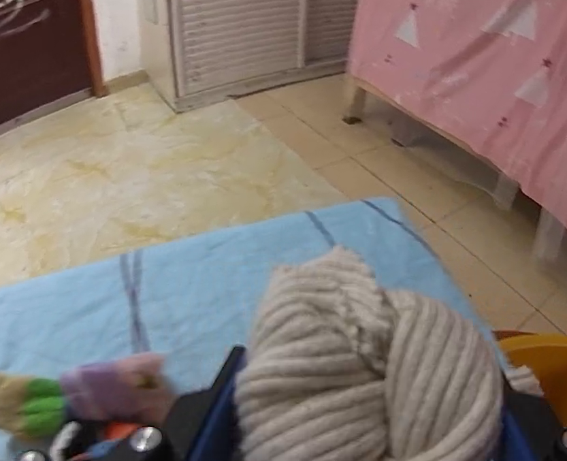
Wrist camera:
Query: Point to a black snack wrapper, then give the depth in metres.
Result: black snack wrapper not visible
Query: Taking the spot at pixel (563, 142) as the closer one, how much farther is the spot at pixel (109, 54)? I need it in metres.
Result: 1.14 meters
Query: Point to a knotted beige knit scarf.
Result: (362, 441)
